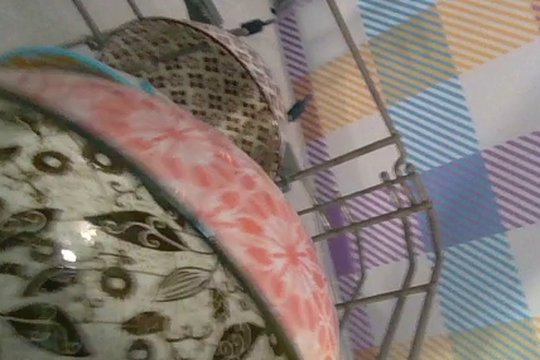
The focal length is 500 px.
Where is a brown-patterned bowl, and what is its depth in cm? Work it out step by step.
Pixel: (199, 70)
Edges: (131, 21), (281, 126)
Span in the image = √((281 - 131)² + (126 - 21)²) = 183 px
Physical span ≈ 9.3 cm
Distance from the camera = focal length · physical span / span in the image = 500 · 9.3 / 183 = 25.4 cm
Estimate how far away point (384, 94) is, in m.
0.579
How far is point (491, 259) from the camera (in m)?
0.508
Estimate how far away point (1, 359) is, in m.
0.136
